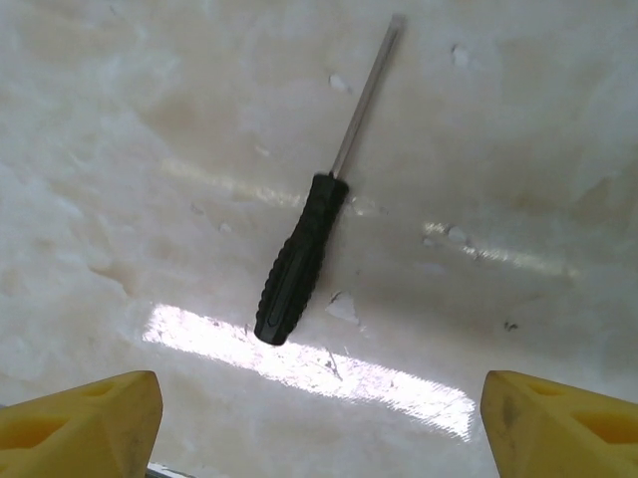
viewer distance to point [332, 381]: 7 inches
point [628, 310] depth value: 6 inches
point [628, 310]–point [263, 246] distance: 6 inches
point [164, 16] distance to camera: 7 inches
point [629, 155] camera range: 6 inches
point [629, 155] distance from point [332, 381]: 6 inches
